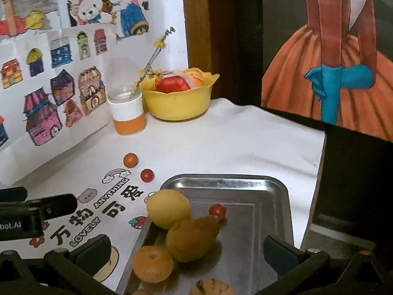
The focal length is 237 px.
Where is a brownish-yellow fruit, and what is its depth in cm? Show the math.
Location: (192, 239)
Edge pixels: (166, 244), (217, 235)
Size in the image = sqrt((217 - 166)^2 + (244 - 235)^2) = 52 px
True size: about 6.4 cm
Distance from the camera = focal length * true size / size in the image = 237 * 6.4 / 52 = 29.2 cm
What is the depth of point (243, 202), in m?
0.362
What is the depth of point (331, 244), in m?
0.970
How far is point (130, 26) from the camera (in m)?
0.511
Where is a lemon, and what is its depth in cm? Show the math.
Location: (169, 208)
Edge pixels: (149, 217), (186, 198)
Size in the image = sqrt((186 - 149)^2 + (217 - 198)^2) = 42 px
True size: about 5.9 cm
Distance from the camera = focal length * true size / size in the image = 237 * 5.9 / 42 = 33.3 cm
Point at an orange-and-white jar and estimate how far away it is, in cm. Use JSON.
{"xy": [126, 111], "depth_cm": 52.3}
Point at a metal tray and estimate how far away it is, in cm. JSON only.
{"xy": [276, 196], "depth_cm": 35.4}
